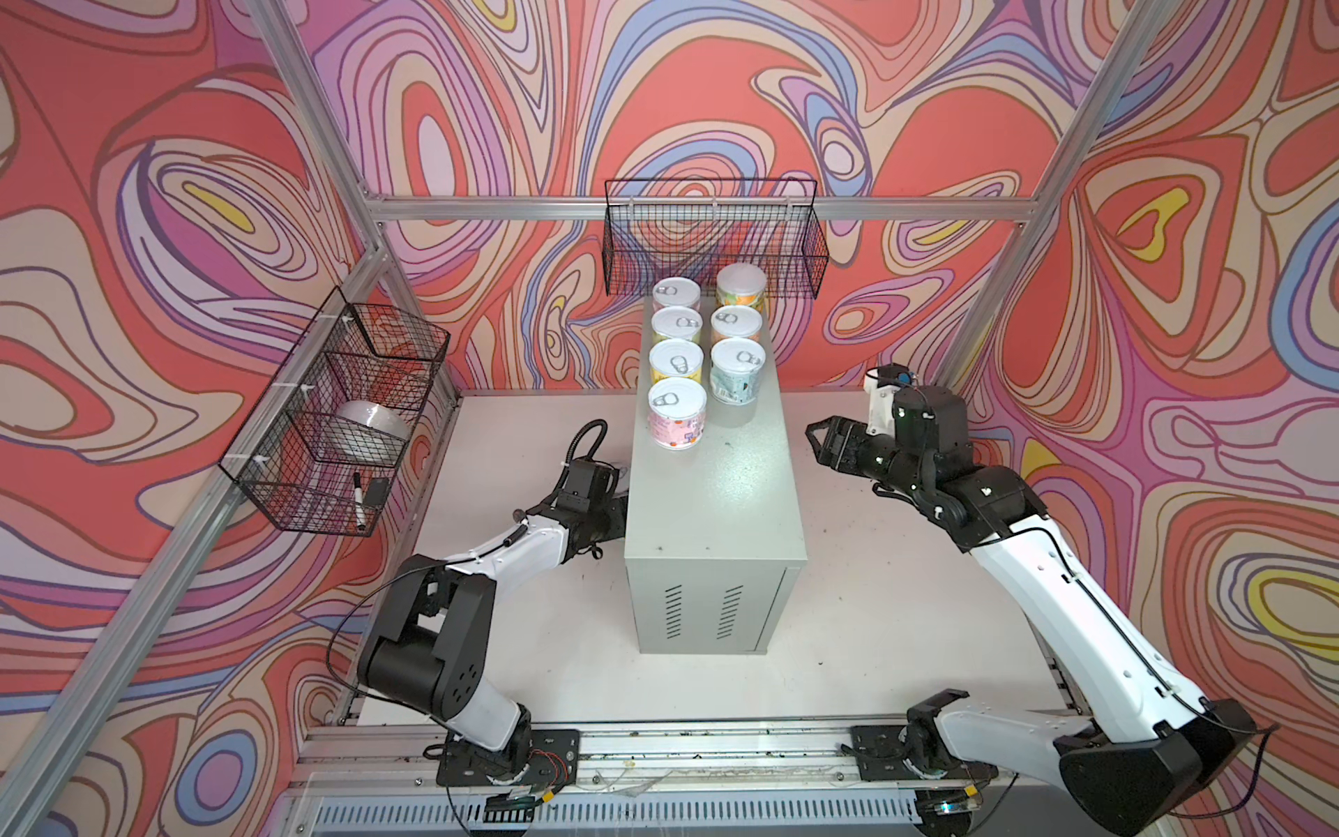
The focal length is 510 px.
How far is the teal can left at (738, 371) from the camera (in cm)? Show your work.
Actual size: about 10.2 cm
Endpoints: (738, 336), (738, 406)
Size in the image = 406 - 336 = 70 px
Distance from the camera = focal length * actual size / size in the image = 510 * 10.2 / 70 = 74.3 cm
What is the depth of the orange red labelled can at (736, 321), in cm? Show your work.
Actual size: about 7.6 cm
Endpoints: (710, 321), (761, 321)
Size in the image = 761 - 710 = 51 px
Distance from the camera = focal length * actual size / size in the image = 510 * 7.6 / 51 = 76.0 cm
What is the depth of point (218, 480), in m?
0.611
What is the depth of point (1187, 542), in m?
0.668
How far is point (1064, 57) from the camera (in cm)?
77.6
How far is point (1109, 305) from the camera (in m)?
0.792
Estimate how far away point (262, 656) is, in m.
0.689
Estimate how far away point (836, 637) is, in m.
0.867
